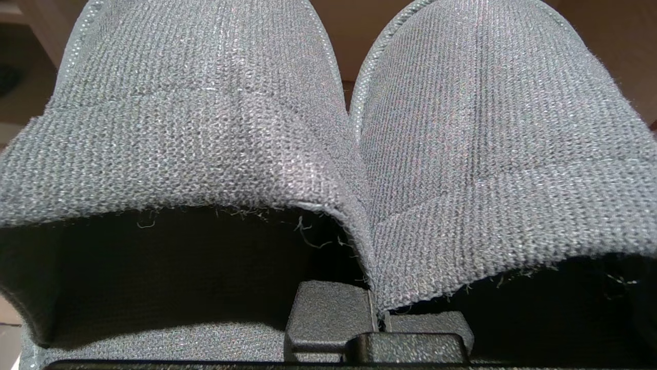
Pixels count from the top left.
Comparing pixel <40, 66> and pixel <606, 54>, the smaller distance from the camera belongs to pixel <606, 54>.
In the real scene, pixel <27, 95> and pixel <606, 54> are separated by 1528 mm, point to point.
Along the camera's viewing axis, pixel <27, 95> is 943 mm out.
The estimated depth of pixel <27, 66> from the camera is 1016 mm.
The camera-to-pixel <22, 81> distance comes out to 974 mm.
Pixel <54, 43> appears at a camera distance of 620 mm.
